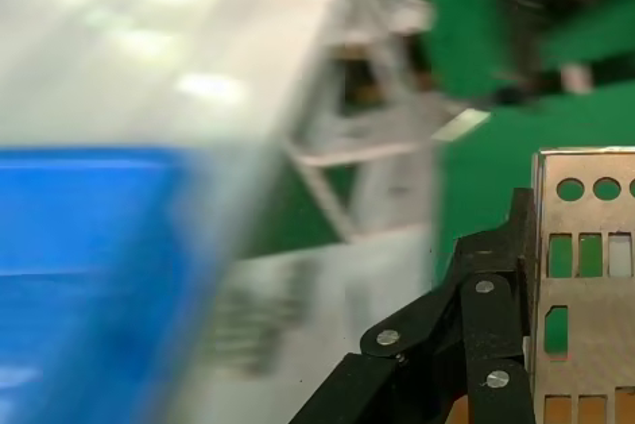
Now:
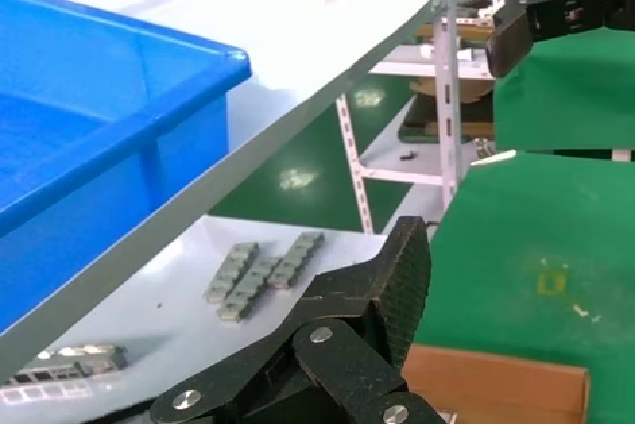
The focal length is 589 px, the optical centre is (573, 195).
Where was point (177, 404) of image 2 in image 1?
on the gripper
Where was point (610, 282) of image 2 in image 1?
hidden
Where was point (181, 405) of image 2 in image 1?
on the gripper
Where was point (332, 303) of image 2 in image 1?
on the gripper
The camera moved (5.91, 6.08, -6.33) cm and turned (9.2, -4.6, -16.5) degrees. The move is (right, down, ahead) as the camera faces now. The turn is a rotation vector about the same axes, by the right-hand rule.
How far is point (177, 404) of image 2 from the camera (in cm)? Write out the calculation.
In image 1: it moves with the camera, so can't triangulate
Depth by eye ≈ 9.1 cm
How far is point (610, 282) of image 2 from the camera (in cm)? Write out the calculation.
In image 1: hidden, so can't triangulate
Depth by eye ≈ 70.3 cm
